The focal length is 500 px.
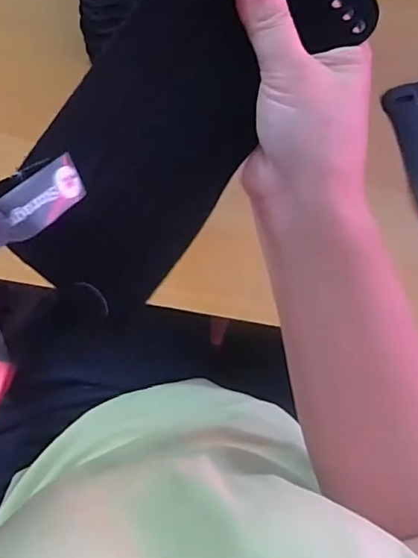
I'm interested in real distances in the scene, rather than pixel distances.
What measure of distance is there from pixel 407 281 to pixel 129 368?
25.4 centimetres

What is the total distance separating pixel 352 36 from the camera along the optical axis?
9.34 inches

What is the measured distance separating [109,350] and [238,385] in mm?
114

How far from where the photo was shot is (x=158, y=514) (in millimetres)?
227

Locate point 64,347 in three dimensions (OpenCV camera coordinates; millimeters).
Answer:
(-134, 61, 435)

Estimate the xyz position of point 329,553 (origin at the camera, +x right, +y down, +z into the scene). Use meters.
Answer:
(0.041, 0.103, 0.212)

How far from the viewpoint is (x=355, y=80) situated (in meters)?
0.236

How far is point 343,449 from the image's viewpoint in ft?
0.958

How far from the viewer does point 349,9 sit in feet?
0.769

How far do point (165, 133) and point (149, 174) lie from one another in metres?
0.036

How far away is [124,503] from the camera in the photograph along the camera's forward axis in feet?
0.763

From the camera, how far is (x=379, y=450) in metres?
0.285

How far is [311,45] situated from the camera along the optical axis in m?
0.236

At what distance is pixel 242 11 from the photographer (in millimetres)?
223

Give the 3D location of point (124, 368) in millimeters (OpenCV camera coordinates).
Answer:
(-80, 79, 446)
